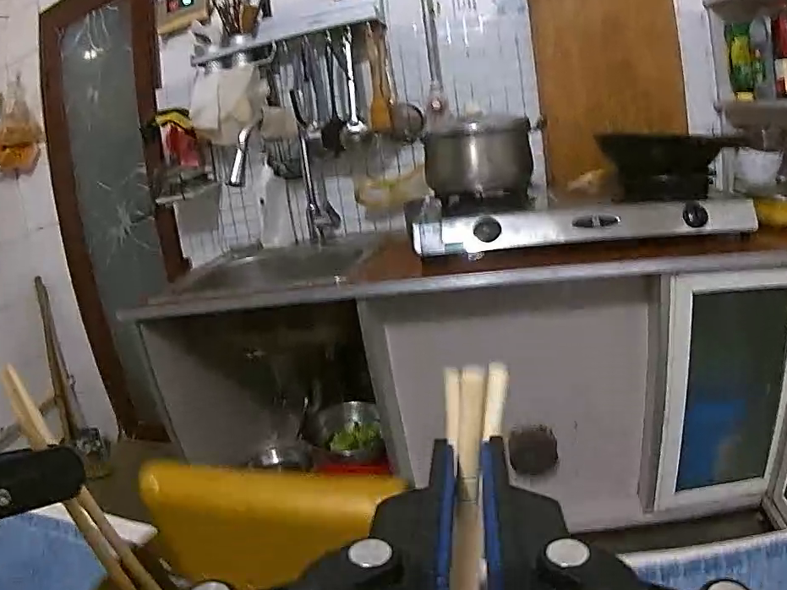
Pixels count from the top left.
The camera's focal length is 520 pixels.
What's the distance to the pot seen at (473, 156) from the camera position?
approx. 41.9 in
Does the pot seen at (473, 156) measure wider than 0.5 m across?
no
